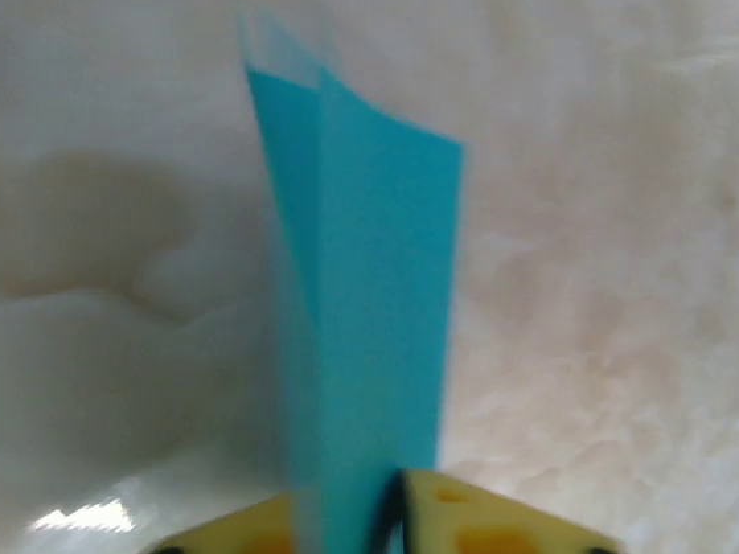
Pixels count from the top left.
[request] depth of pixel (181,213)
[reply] 0.096m
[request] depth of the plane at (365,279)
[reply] 0.117m
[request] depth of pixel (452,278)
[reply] 0.131m
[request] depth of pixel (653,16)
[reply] 0.153m
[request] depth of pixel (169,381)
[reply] 0.100m
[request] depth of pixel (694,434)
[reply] 0.218m
